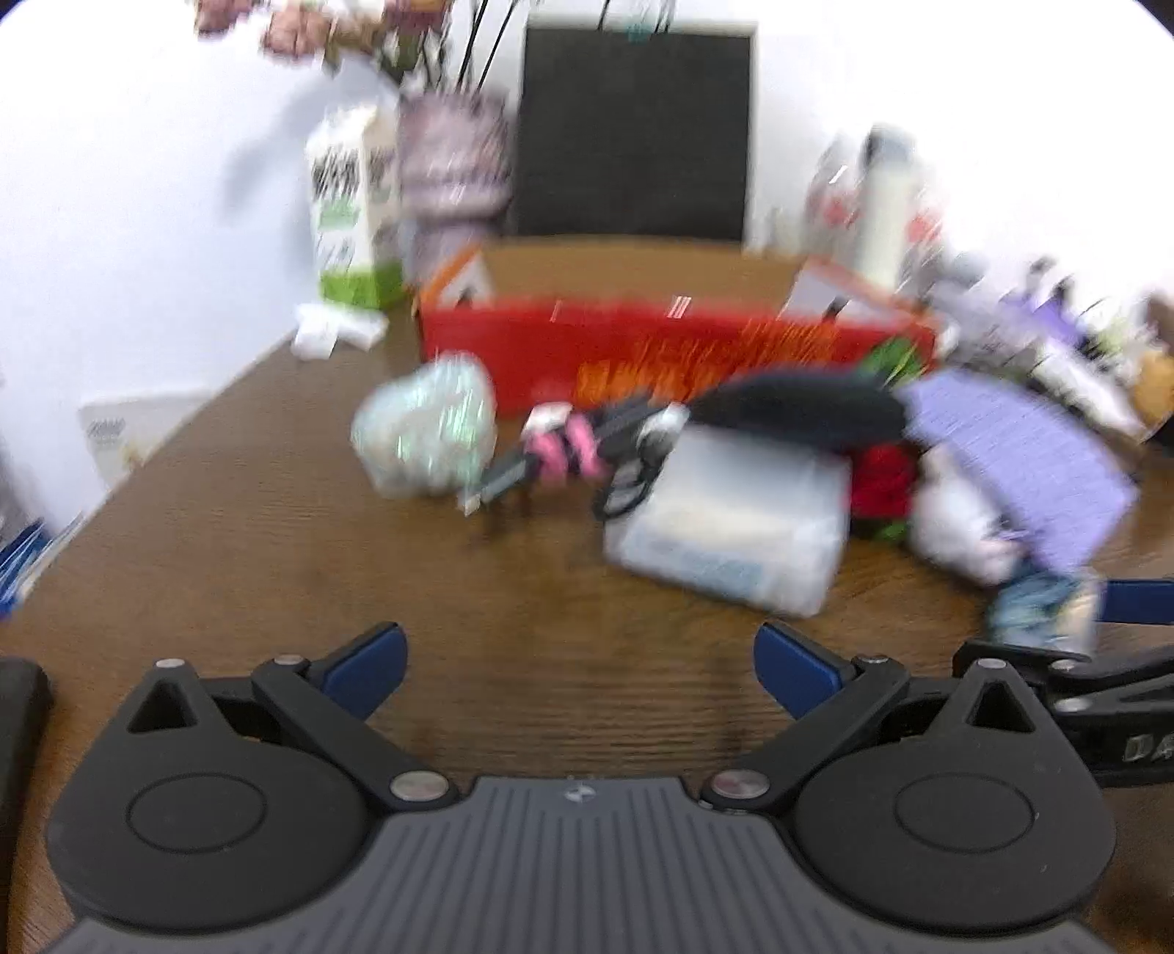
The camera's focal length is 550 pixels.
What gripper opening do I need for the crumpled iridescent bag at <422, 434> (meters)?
Roughly 0.065 m
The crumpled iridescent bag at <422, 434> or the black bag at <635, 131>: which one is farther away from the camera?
The black bag
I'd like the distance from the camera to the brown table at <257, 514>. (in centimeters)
Roughly 23.7 cm
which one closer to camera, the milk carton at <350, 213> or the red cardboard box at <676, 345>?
The red cardboard box
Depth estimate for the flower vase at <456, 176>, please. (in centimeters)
Roughly 49.6 cm
